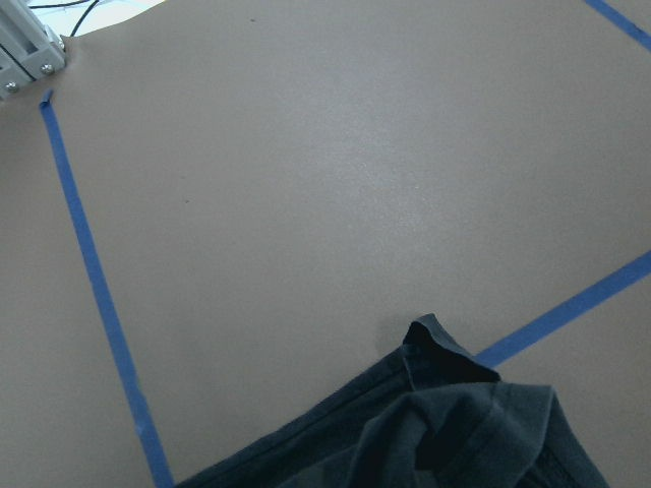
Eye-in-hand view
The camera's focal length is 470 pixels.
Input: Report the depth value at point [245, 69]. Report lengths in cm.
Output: ~37.0 centimetres.
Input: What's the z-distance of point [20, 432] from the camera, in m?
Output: ~0.273 metres.
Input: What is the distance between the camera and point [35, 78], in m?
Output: ~0.399 metres.
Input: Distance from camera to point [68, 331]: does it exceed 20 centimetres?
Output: Yes.
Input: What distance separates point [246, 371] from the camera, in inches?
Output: ~10.5 inches.
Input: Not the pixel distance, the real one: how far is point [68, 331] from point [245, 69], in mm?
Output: ~229 millimetres.
